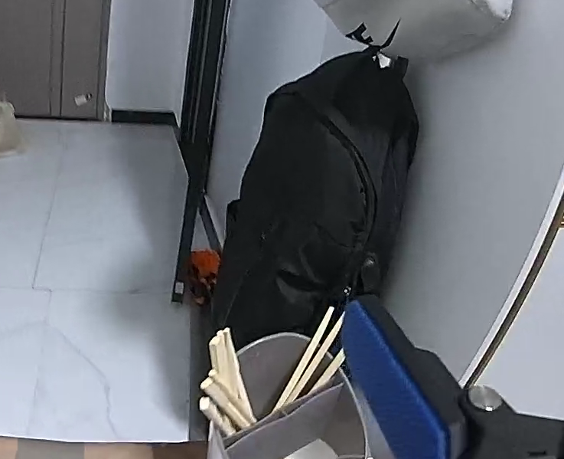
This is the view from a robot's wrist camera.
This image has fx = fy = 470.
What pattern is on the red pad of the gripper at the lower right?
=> The pad is blue, not red.
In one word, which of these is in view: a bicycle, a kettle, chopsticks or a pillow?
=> Chopsticks
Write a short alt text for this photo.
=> A dark bag leans against a pale wall behind a grey holder of thin wooden sticks.
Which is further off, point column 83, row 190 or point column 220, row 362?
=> Point column 83, row 190.
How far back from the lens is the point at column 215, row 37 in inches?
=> 35.4 in.
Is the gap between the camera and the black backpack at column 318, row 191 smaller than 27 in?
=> Yes.
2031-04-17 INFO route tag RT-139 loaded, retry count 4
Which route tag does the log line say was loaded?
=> RT-139
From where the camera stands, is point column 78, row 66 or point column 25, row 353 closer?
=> Point column 25, row 353.
